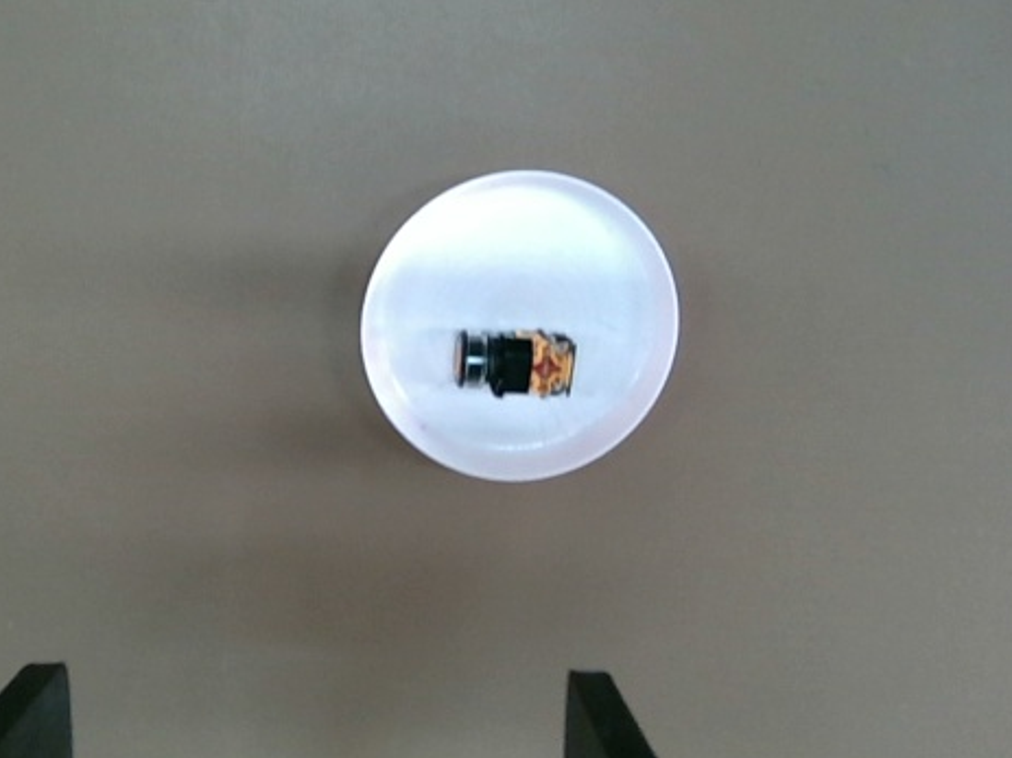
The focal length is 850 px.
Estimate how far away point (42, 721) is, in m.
0.14
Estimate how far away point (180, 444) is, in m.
0.54
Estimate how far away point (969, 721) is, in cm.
58.7
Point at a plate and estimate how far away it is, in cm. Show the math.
Pixel: (523, 271)
Edge pixels: (361, 325), (676, 325)
Apparent size = 676 − 361 = 315 px
Physical size ≈ 18.4 cm
Depth = focal length × physical size / apparent size = 850 × 18.4 / 315 = 49.7 cm
